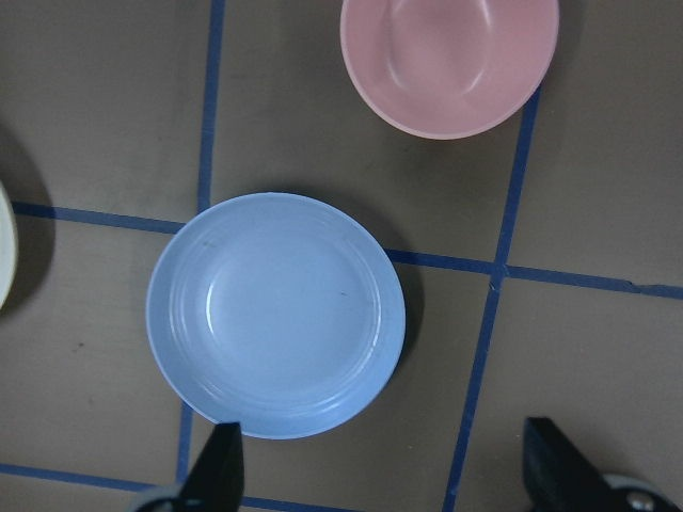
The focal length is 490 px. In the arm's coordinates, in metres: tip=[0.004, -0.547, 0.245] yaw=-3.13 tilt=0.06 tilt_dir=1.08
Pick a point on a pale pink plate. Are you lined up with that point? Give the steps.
Pale pink plate: pixel (444, 68)
Going straight down, the gripper lands at: (368, 286)
Gap right in the image ≈ 0.057 m
Gap up in the image ≈ 0.163 m
Image right, in the arm's axes = (cos(yaw), sin(yaw)) = (cos(-3.13), sin(-3.13)) = (-1.000, -0.012)
Image up, in the arm's axes = (-sin(yaw), cos(yaw)) = (0.012, -1.000)
Move = gap right × image right + gap up × image up = 0.057 × (-1.000, -0.012) + 0.163 × (0.012, -1.000) = (-0.055, -0.164) m
Target = tip + move = (0.004, -0.547) + (-0.055, -0.164) = (-0.051, -0.711) m
Length of the move = √((-0.055)² + (-0.164)²) = 0.173 m
Lined up (within 0.02 m)? 0.173 ≥ 0.02, so no
